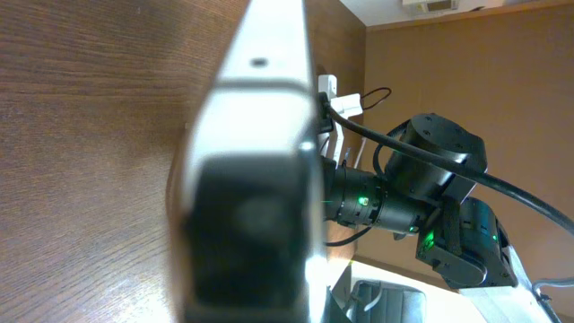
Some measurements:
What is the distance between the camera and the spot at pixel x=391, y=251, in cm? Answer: 100.8 cm
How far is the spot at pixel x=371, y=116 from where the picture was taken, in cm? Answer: 99.0 cm
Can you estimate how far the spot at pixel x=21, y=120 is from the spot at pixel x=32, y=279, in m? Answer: 0.116 m
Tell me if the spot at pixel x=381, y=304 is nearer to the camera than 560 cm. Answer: Yes
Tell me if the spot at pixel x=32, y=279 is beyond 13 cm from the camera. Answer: Yes
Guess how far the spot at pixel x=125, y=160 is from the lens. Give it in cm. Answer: 26.6 cm
